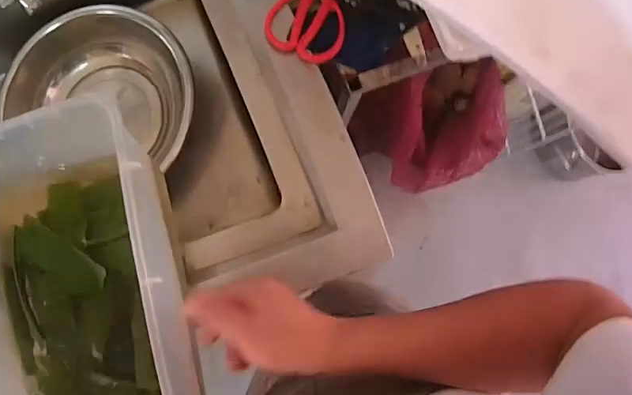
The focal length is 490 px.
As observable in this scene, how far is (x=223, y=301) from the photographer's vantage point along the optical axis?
369 millimetres

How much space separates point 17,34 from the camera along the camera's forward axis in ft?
2.494

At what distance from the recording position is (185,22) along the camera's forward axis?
0.852 meters

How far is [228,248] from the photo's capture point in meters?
0.588

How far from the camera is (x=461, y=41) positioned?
0.372m

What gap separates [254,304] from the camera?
36.2 centimetres

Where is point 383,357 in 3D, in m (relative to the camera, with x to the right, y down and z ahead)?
(0.054, 0.116, 0.347)

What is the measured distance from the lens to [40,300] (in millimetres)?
489

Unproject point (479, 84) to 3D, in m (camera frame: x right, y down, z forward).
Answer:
(0.420, -0.277, 1.155)

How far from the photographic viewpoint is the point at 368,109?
50.33 inches

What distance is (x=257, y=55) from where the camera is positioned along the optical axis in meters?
0.587

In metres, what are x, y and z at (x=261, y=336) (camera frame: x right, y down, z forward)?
(-0.039, 0.105, 0.358)
